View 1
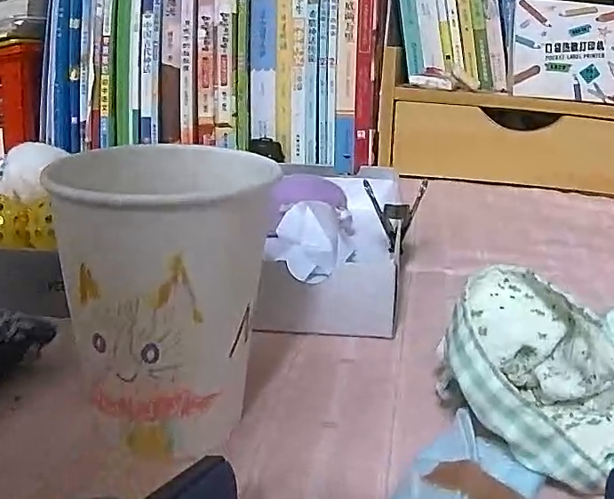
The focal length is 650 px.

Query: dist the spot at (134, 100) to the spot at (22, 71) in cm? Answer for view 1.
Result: 13.0 centimetres.
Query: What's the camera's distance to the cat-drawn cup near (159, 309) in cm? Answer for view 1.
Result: 18.9 centimetres.
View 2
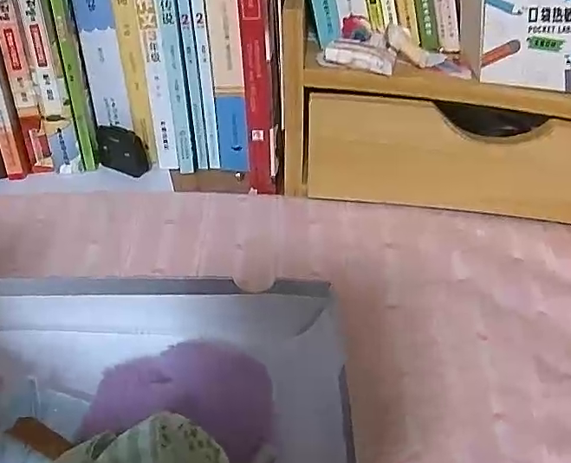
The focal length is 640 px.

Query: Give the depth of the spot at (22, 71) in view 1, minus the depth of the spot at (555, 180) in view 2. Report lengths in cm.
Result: 23.9 centimetres.
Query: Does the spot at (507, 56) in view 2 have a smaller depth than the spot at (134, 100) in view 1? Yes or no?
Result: Yes.
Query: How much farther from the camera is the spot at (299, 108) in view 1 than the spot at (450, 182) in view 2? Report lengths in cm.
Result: 26.6 centimetres.
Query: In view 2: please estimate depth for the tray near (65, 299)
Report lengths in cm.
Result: 30.7 centimetres.
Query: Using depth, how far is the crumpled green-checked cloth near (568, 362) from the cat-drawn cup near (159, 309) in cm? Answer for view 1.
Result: 12.0 centimetres.
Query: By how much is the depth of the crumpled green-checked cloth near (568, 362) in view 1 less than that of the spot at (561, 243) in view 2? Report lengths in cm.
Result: 22.1 centimetres.
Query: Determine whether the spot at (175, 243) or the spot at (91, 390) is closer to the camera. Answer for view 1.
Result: The spot at (175, 243).
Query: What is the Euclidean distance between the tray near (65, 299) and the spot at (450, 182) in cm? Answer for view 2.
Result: 24.9 centimetres.
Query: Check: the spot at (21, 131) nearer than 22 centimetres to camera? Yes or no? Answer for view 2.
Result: No.
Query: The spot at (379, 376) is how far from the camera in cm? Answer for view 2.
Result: 30.5 centimetres.
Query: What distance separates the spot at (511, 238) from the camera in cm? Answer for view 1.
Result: 43.9 centimetres.
